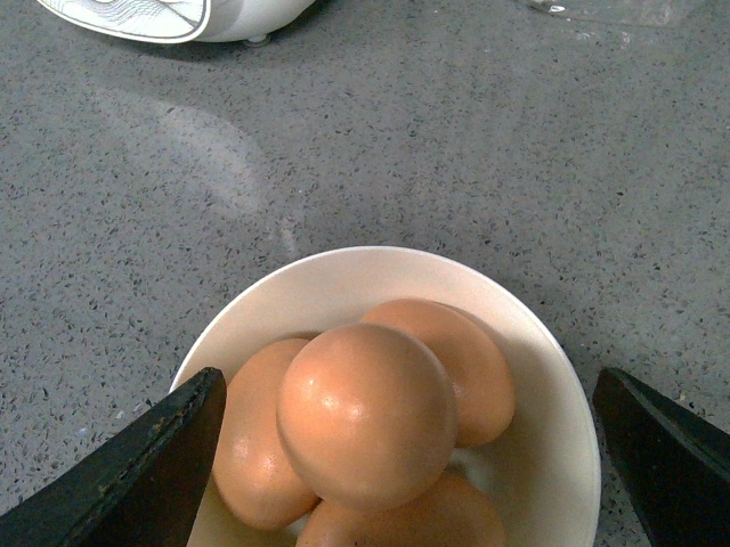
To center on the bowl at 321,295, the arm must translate left.
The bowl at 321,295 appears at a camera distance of 15 centimetres.
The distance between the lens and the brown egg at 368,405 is 9 centimetres.
